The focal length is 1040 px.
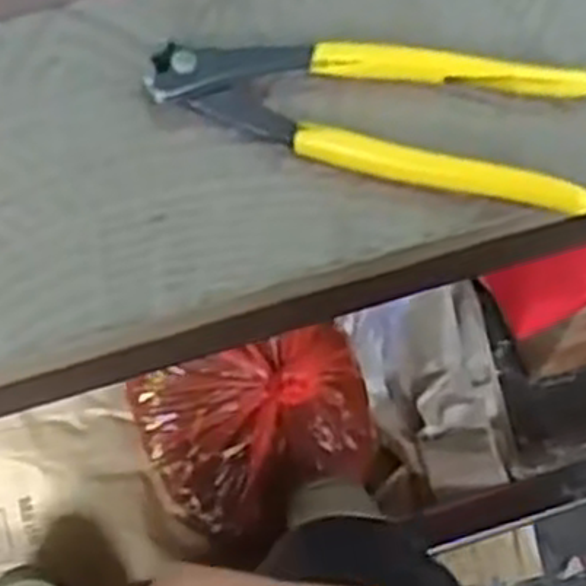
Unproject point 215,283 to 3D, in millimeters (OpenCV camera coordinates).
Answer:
(-26, -3, 352)

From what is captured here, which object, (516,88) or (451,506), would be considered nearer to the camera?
(516,88)

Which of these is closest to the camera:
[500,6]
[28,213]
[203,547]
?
[28,213]

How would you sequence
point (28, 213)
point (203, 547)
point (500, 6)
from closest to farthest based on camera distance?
point (28, 213) < point (500, 6) < point (203, 547)

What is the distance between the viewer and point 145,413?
40.18 inches

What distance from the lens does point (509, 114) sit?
15.66 inches

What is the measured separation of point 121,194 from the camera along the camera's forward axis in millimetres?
369

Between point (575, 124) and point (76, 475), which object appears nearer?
point (575, 124)

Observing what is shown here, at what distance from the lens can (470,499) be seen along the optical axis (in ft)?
3.44

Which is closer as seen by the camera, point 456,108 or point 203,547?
point 456,108

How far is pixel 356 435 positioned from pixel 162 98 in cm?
75.4

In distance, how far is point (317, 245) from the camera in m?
0.36

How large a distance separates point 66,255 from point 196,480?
0.67m

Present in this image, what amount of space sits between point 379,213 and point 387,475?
30.38 inches

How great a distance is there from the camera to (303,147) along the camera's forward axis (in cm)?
37.5

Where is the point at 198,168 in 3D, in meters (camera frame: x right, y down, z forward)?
(-0.034, -0.045, 0.376)

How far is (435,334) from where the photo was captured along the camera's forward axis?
3.901 feet

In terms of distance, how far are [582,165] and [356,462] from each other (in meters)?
0.73

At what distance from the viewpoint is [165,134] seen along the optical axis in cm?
38.3

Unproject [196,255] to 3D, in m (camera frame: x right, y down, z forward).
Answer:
(-0.033, -0.013, 0.357)

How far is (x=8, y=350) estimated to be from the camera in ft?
1.11

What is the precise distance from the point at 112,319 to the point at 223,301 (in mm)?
38

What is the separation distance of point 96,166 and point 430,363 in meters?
0.84
